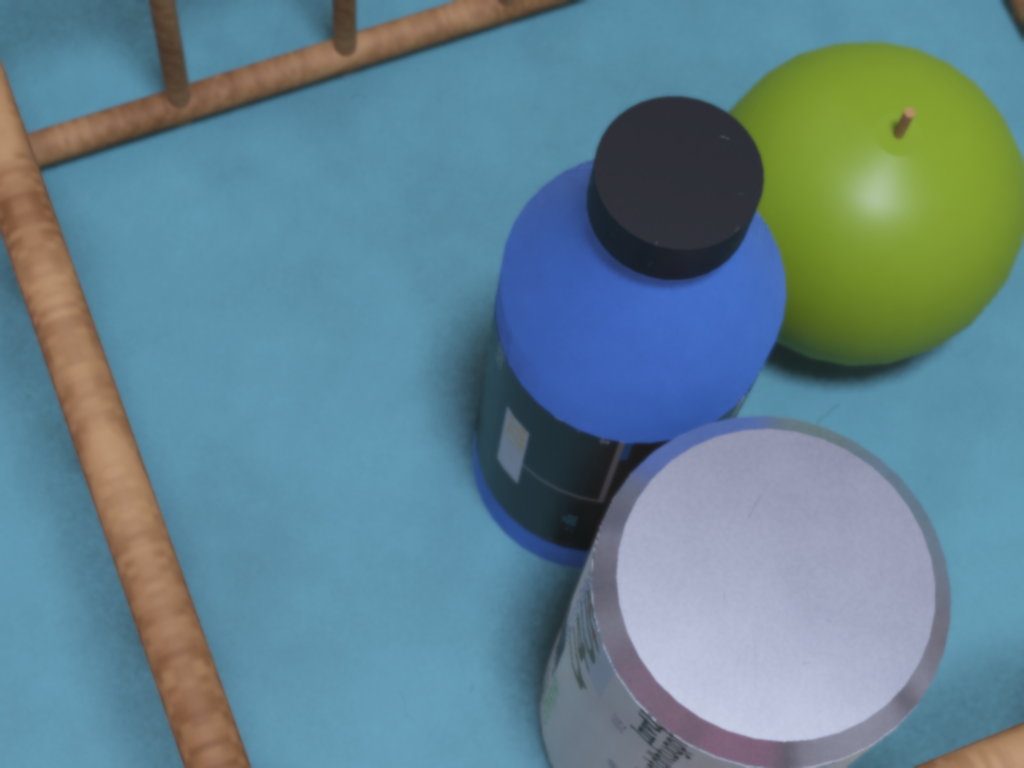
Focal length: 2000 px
For the log: distance between the bottle at (623, 319) and the can at (749, 607) (centimeters)? Format: JSON Answer: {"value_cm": 5.7}
the depth at the bottle at (623, 319) (centimeters)? Format: JSON Answer: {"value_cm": 36.8}
Distance of the can at (749, 607) from the lens (centimeters)? Format: JSON Answer: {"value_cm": 35.8}
In three-dimensional space, how far apart are the point at (292, 442) and the point at (776, 233) (centimeters)? Format: JSON Answer: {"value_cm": 12.9}
